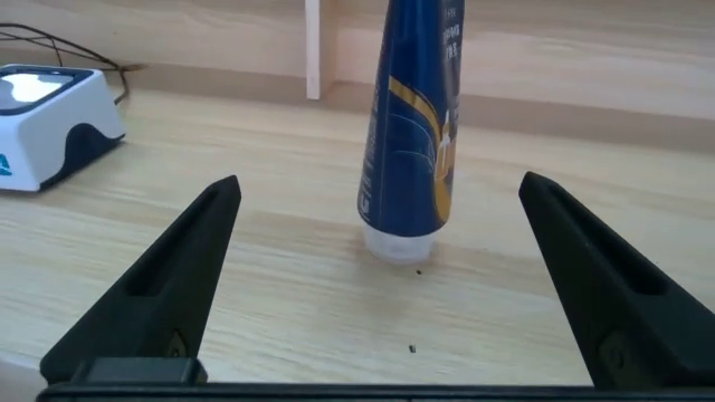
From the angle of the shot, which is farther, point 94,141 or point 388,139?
point 94,141

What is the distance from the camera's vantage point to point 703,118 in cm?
46.5

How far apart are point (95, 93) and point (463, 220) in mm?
340

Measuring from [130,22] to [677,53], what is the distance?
2.632 ft

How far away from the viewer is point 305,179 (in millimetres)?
314

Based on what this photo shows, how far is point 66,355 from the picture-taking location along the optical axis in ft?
0.20

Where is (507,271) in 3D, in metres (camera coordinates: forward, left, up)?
(0.229, -0.098, -0.044)

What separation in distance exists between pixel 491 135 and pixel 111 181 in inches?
14.64

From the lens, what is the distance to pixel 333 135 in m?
0.39

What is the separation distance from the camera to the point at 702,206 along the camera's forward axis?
0.30 m

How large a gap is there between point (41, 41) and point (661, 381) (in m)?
0.94

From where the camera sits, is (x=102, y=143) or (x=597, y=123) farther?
(x=597, y=123)

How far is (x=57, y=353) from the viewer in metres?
0.06

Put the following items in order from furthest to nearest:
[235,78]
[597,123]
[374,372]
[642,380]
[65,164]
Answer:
[235,78] → [597,123] → [65,164] → [374,372] → [642,380]

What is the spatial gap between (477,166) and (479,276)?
0.14 meters

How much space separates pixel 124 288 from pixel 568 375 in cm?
18.7

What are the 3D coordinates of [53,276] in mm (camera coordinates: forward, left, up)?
(213, 177, -43)

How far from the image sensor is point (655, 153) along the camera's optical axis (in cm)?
38.3

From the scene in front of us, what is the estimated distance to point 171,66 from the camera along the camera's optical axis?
2.037 ft

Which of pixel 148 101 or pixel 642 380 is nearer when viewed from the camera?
pixel 642 380

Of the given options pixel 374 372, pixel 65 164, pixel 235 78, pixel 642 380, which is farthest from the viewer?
pixel 235 78

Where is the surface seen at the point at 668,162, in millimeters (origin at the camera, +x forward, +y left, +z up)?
(367, -324, 42)

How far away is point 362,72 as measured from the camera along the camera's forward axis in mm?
541
